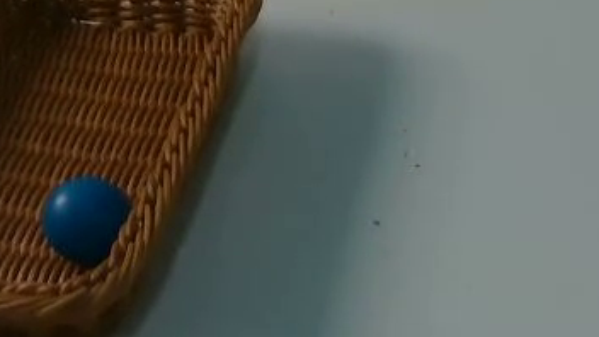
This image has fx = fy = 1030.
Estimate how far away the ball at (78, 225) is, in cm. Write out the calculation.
Physical size ≈ 4.3 cm
Edge pixels: (62, 256), (103, 178)
Apparent size = √((103 − 62)² + (256 − 178)²) = 88 px
Distance from the camera = focal length × physical size ÷ apparent size = 1030 × 4.3 ÷ 88 = 50.3 cm
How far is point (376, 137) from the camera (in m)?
0.575
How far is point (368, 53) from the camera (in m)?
0.630
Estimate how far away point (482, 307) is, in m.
0.484
